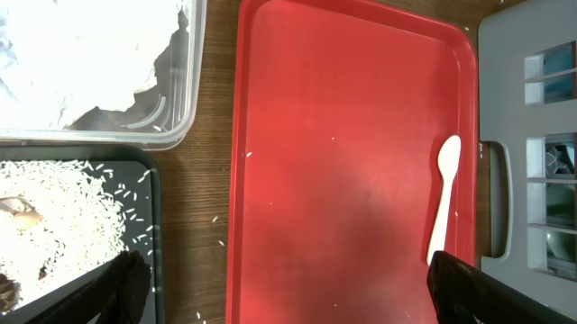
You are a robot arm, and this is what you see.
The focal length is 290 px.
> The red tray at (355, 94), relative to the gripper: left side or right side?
I'd say right.
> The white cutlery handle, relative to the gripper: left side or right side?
I'd say right.
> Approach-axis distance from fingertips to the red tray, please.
245 mm in the pointing direction.
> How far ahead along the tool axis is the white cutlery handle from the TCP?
The white cutlery handle: 202 mm.
